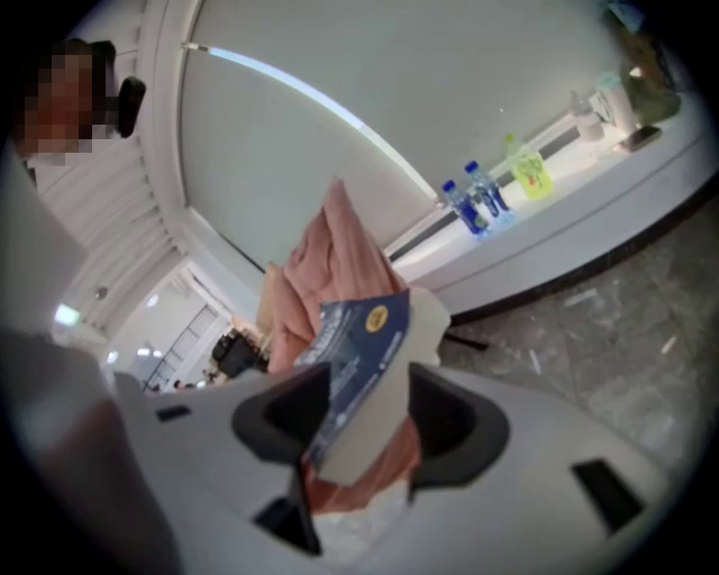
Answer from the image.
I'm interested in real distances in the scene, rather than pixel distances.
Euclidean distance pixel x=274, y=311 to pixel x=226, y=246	1514mm
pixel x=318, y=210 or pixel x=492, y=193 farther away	Pixel x=318, y=210
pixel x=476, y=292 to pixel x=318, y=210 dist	871mm
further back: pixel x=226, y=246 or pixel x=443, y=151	Pixel x=226, y=246
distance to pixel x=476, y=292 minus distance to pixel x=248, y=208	-477mm
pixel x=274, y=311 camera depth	713mm
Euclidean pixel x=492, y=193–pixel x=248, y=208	1445mm
